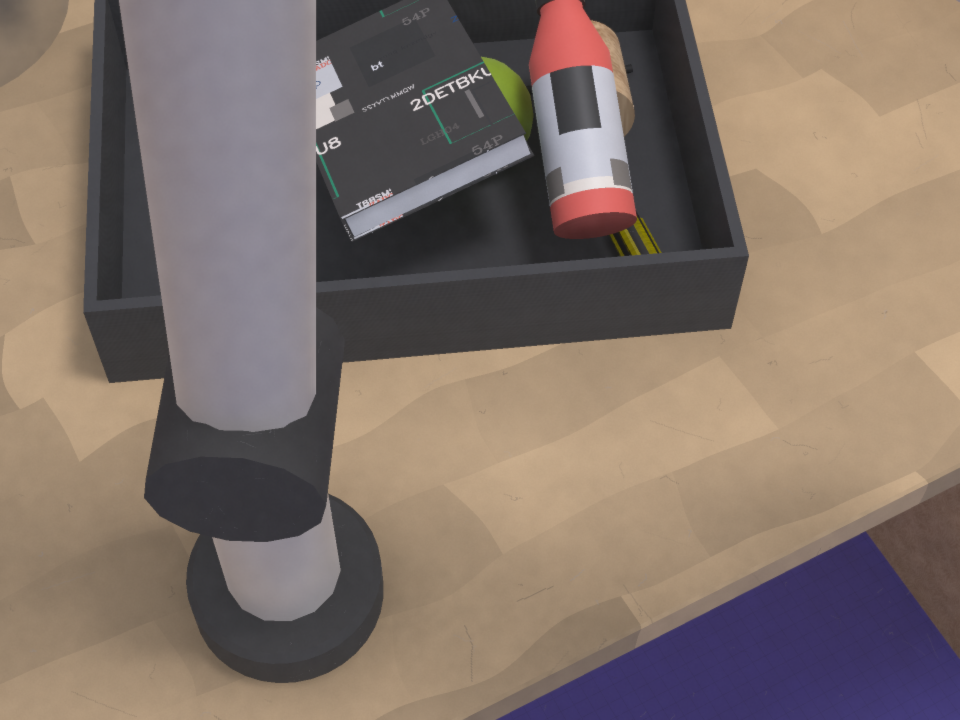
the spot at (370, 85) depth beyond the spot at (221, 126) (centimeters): 47.0
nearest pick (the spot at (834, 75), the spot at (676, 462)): spot at (676, 462)
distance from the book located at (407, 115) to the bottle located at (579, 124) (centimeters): 10.3
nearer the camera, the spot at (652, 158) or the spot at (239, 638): spot at (239, 638)
